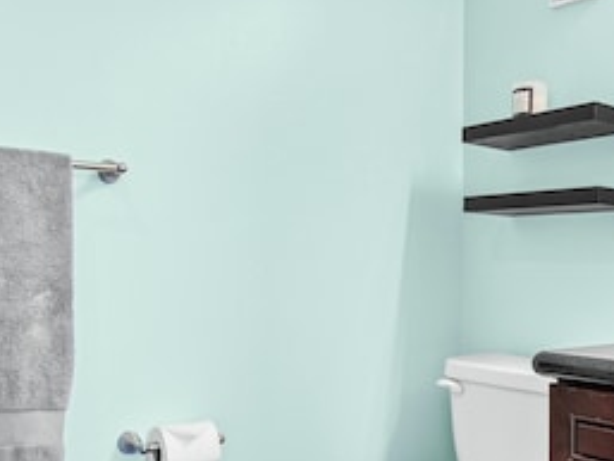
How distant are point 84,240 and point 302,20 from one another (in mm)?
764

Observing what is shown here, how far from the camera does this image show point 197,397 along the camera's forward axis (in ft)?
6.19

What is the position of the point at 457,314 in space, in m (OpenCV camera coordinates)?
(0.43, 0.24, 2.33)

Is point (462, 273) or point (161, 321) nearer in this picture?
point (161, 321)

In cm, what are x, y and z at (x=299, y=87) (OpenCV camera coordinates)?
(-1, -35, 207)

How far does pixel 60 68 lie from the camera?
1759mm

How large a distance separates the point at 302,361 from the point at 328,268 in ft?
0.79

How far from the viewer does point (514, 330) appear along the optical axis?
2145 millimetres

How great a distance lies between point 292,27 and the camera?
2058mm

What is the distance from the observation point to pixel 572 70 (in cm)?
202

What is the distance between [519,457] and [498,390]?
153 millimetres

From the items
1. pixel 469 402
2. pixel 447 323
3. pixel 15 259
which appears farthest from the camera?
pixel 447 323

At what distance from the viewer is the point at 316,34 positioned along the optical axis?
2.10 meters

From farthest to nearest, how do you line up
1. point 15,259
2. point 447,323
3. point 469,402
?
point 447,323, point 469,402, point 15,259

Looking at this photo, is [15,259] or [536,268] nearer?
[15,259]

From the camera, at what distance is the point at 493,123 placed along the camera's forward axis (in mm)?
2052

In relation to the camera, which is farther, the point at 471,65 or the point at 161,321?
the point at 471,65

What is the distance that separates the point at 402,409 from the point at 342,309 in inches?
13.5

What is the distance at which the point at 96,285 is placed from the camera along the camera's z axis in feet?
5.80

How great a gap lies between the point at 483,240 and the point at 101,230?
1032mm

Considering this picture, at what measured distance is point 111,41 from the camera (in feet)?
5.95

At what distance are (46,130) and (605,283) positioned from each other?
1273 millimetres

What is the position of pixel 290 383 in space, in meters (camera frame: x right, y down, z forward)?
(-0.04, 0.37, 2.02)
